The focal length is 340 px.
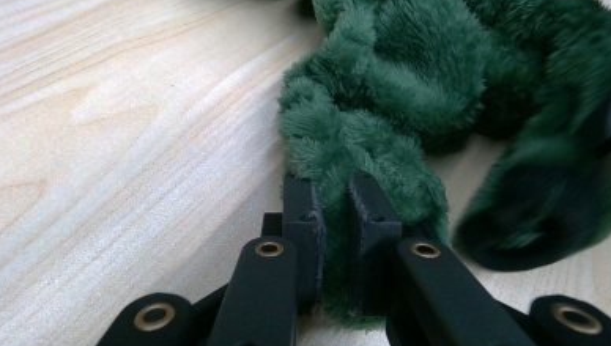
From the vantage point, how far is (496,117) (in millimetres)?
118

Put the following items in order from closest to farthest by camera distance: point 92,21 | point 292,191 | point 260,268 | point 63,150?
point 260,268, point 292,191, point 63,150, point 92,21

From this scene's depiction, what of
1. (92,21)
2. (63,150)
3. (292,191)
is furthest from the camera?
(92,21)

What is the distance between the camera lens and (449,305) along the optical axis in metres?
0.054

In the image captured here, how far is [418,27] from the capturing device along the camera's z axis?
0.096m

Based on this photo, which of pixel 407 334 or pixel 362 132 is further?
pixel 362 132

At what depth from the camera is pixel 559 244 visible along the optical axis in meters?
0.083

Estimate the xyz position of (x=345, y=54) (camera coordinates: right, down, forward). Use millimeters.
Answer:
(11, -32, 93)

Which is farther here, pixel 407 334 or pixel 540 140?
pixel 540 140

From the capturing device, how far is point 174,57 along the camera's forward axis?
134 mm

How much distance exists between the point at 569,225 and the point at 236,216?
8.8 cm

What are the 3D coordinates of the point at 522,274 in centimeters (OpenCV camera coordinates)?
(7.8, 3.7, 12.4)

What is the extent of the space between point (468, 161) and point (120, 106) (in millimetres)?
135

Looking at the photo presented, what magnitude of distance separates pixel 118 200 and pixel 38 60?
6.4 centimetres

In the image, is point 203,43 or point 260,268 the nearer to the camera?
point 260,268

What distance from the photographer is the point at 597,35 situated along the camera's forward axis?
88 mm

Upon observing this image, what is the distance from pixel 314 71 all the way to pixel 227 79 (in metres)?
0.051

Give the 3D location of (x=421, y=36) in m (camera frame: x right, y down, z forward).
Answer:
(0.032, -0.038, 0.096)

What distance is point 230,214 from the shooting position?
0.361ft

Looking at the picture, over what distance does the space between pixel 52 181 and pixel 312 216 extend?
0.084m

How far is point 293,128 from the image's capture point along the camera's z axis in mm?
91

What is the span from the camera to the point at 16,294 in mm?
87

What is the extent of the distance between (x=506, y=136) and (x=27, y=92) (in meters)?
0.180
